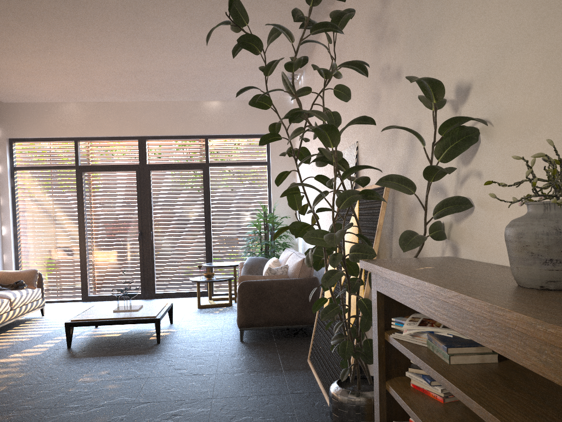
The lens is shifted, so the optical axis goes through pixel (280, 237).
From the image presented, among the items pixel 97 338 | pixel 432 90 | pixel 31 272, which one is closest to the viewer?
pixel 432 90

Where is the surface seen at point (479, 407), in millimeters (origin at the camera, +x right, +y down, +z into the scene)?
(551, 471, 1346)

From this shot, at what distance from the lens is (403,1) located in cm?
294

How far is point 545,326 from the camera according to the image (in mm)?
917

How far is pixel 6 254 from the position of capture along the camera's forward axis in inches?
332

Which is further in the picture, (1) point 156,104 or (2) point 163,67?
(1) point 156,104

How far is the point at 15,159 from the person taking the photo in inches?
337

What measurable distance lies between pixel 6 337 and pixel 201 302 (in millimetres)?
3006

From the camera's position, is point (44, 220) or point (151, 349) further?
point (44, 220)

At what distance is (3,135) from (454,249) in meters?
8.42

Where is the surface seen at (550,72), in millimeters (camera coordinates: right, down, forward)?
(884, -542, 1593)

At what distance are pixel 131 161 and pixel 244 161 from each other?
202cm

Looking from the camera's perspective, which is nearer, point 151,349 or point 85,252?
point 151,349

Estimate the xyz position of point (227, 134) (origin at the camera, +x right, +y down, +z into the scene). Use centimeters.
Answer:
(-97, -186, 878)

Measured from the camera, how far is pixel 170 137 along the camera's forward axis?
8.70 m

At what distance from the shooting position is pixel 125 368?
4605 mm

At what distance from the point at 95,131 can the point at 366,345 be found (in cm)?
729

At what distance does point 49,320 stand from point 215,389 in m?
4.23

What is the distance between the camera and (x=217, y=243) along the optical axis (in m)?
8.91

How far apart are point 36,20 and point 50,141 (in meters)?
4.07

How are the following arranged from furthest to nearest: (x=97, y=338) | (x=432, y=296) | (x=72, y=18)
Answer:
(x=97, y=338), (x=72, y=18), (x=432, y=296)

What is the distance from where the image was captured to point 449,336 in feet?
6.18

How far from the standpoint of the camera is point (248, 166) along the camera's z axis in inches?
351
